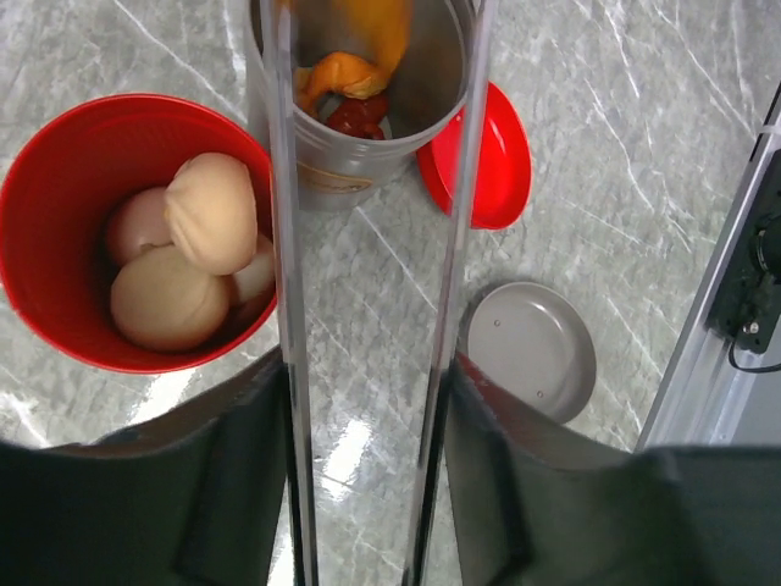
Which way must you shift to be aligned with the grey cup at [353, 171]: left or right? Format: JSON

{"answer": "left"}

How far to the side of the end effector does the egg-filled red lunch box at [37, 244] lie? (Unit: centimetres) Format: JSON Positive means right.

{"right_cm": -13.6}

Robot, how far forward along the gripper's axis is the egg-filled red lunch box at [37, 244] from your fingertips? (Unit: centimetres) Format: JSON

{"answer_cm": 5.3}

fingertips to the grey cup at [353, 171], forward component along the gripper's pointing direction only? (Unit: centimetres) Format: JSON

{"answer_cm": 11.3}

